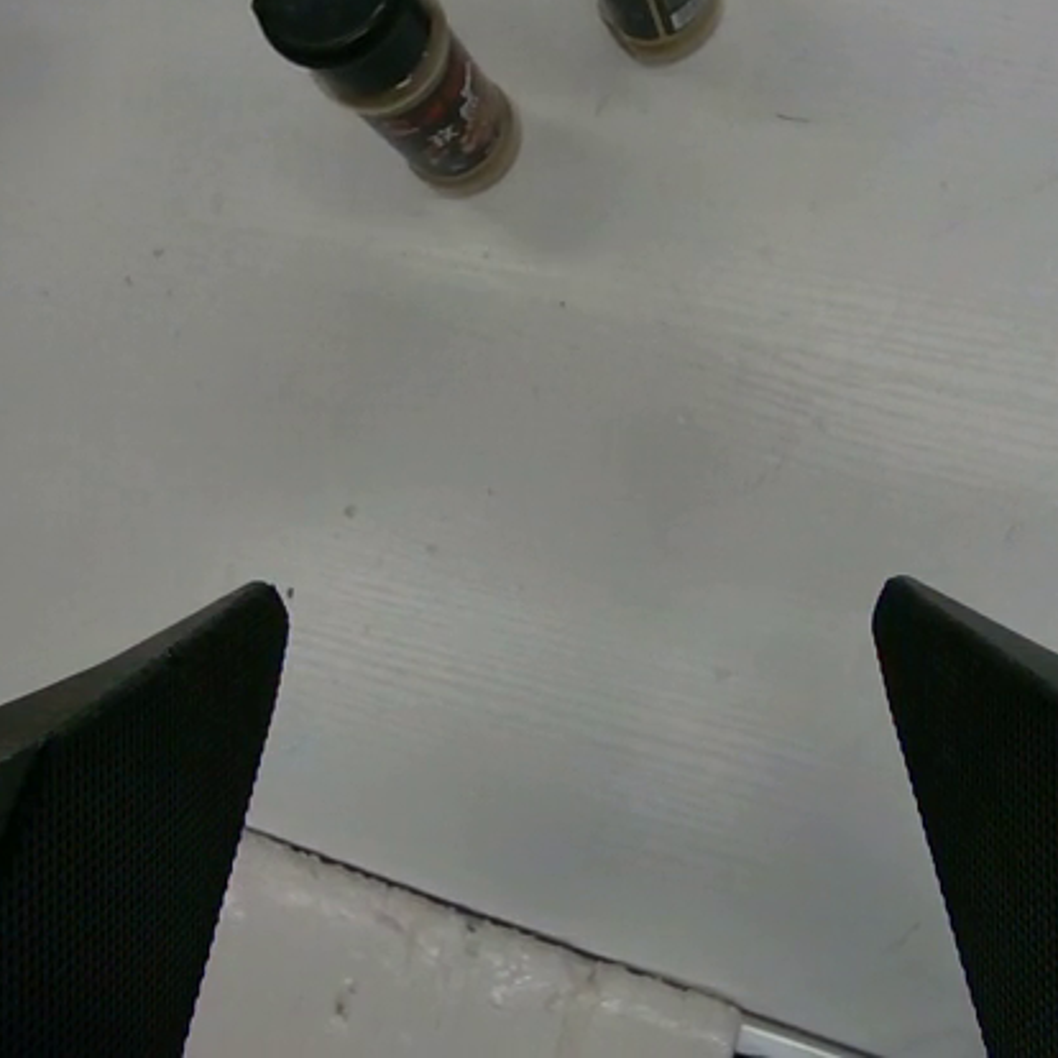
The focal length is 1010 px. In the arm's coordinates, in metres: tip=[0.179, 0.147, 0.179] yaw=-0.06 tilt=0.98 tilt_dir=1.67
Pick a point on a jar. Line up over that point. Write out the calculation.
Jar: at (341, 3)
Going straight down, the gripper lands at: (716, 563)
Gap right in the picture ≈ -0.075 m
Gap up in the picture ≈ 0.135 m
Picture right, in the arm's axes = (cos(yaw), sin(yaw)) = (cos(-0.06), sin(-0.06)) = (0.998, -0.060)
Picture up, in the arm's axes = (-sin(yaw), cos(yaw)) = (0.060, 0.998)
Move = gap right × picture right + gap up × picture up = -0.075 × (0.998, -0.060) + 0.135 × (0.060, 0.998) = (-0.067, 0.139) m
New position = tip + move = (0.179, 0.147) + (-0.067, 0.139) = (0.112, 0.286) m
Length of the move = √((-0.067)² + 0.139²) = 0.154 m
Already lined up (within 0.02 m)? 0.154 ≥ 0.02, so no
